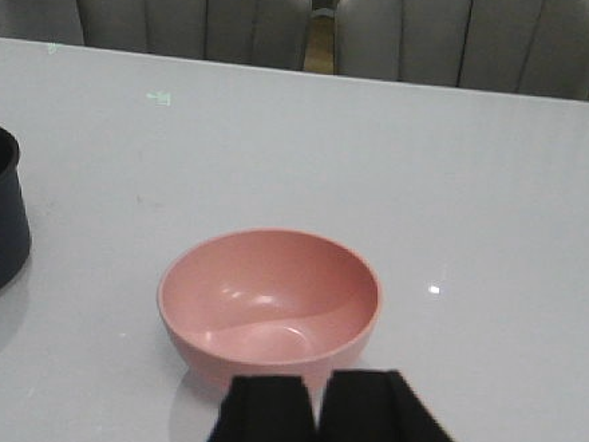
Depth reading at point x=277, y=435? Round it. 4 inches.
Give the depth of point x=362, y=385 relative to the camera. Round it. It's roughly 4 inches from the lens.
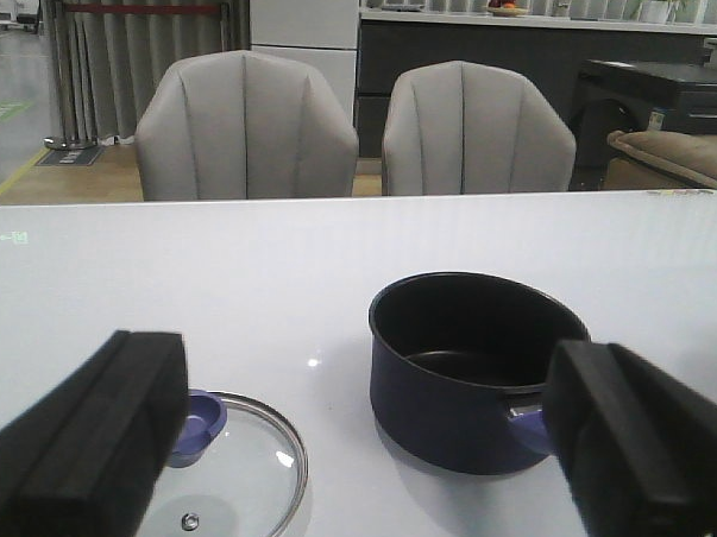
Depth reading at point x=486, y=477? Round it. 17 inches.
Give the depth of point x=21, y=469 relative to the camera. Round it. It's roughly 3 inches from the lens.
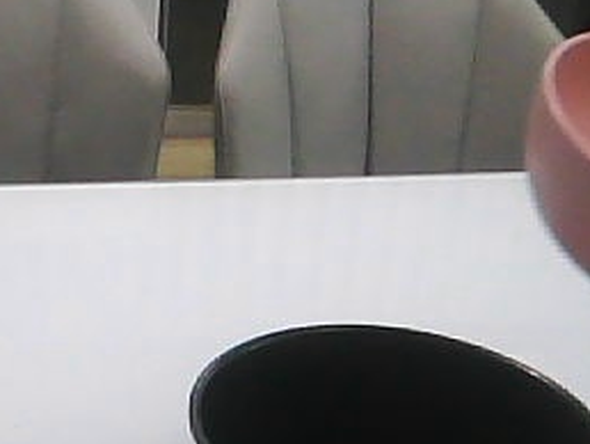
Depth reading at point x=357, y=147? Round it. 59 inches.
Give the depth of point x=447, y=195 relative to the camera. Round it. It's roughly 39 inches from the lens.
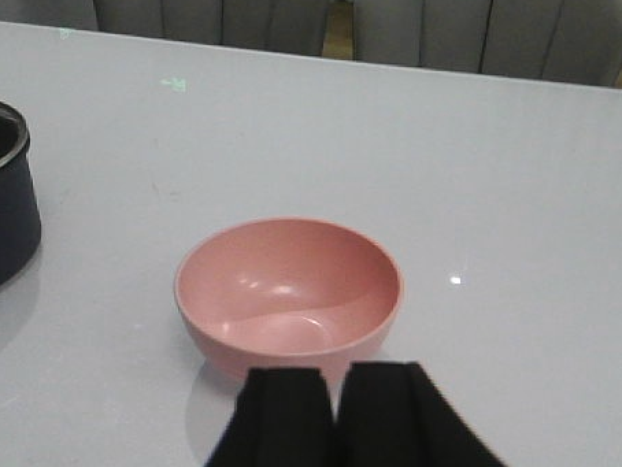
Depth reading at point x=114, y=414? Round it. 15 inches.
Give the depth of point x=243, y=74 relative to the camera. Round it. It's roughly 33 inches from the lens.
